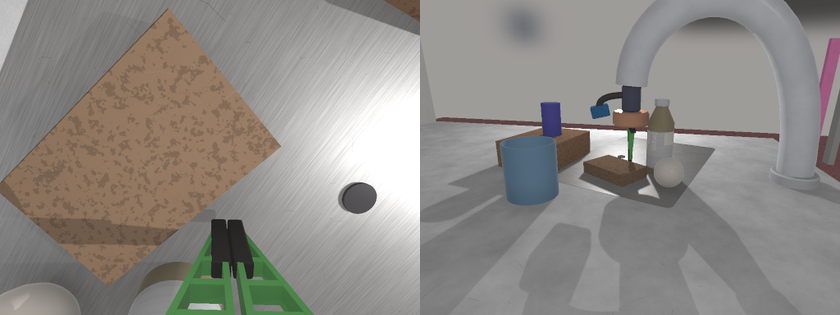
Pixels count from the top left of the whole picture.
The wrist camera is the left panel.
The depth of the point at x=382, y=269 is 5 in.
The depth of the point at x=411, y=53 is 4 in.
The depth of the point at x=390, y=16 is 4 in.
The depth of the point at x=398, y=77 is 4 in.
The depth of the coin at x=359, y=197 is 5 in.
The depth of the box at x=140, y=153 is 4 in.
